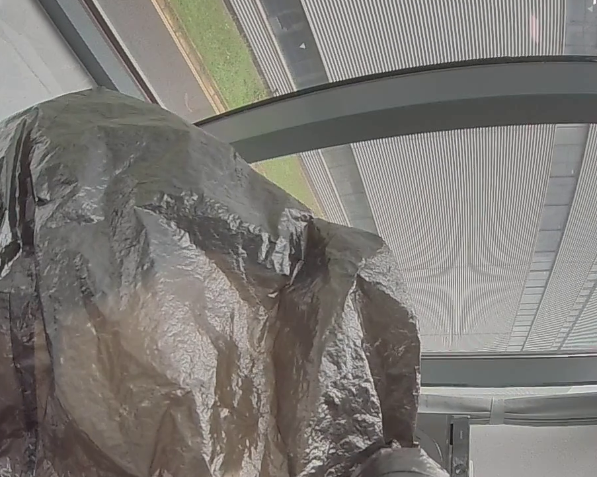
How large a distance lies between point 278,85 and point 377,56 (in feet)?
0.776

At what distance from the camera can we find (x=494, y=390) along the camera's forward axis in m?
1.684

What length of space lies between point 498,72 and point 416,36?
17.7cm

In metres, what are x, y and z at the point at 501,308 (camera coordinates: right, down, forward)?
(0.812, 0.257, 1.203)

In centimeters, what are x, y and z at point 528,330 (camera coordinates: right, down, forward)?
(104.6, 38.7, 130.3)

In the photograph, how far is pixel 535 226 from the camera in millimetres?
852

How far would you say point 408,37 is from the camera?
25.03 inches

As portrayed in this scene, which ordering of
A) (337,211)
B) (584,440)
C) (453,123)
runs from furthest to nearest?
(584,440)
(337,211)
(453,123)

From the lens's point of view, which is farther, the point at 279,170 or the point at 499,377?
the point at 499,377

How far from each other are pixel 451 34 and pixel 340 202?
551mm

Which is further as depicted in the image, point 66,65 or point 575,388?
point 575,388

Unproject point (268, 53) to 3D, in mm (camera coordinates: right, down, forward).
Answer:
(-72, -412, 736)

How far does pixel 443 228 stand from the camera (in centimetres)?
95.6

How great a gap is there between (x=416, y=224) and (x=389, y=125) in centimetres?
41.9

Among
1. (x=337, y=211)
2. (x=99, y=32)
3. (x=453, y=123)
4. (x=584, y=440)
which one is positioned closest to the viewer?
(x=453, y=123)

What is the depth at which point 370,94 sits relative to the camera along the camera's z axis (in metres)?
0.678

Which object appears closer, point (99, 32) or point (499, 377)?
point (99, 32)

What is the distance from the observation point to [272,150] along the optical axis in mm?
757

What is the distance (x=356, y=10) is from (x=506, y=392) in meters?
2.024

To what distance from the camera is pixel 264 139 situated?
740mm

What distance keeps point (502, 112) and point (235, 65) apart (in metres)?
0.578

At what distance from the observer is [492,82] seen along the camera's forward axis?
1.863 ft

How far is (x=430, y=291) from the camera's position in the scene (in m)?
1.180
